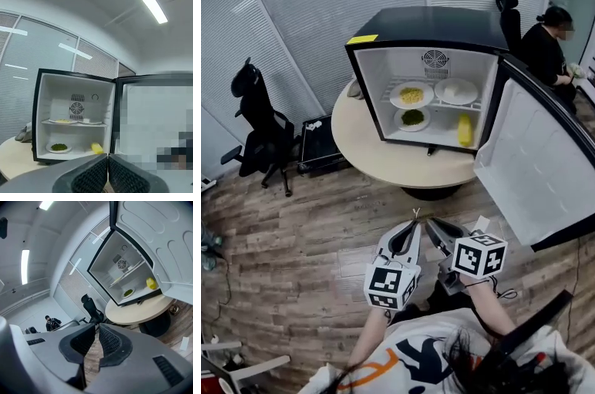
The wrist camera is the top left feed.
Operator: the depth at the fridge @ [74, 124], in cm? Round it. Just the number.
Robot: 47
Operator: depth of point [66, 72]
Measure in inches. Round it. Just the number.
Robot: 18
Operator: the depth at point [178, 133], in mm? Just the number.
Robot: 258
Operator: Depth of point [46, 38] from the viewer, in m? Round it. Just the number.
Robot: 1.36
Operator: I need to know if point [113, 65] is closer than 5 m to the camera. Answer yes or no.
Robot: Yes
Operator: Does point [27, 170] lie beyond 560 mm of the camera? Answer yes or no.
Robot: No
